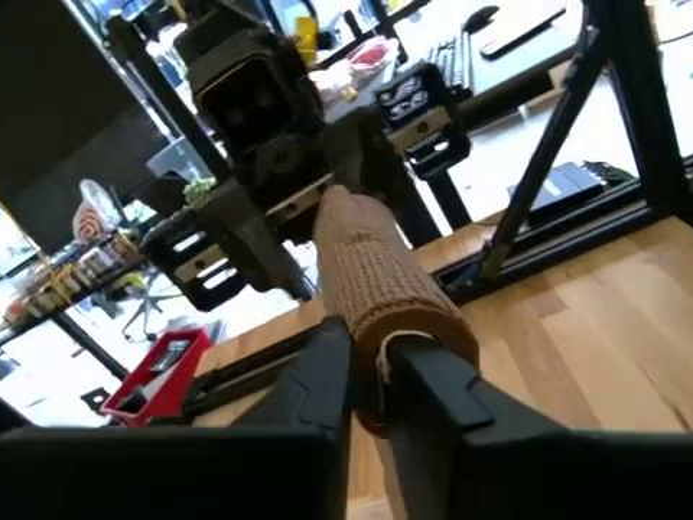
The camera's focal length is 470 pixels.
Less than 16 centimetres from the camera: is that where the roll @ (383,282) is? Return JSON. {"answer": true}
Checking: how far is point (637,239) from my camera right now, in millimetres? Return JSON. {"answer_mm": 561}
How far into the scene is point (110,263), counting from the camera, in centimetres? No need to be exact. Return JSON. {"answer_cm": 221}
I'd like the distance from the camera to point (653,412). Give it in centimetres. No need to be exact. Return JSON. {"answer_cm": 40}
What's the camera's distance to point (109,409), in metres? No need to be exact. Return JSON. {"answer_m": 2.45}
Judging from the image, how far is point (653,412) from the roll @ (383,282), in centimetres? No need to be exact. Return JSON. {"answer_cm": 40}
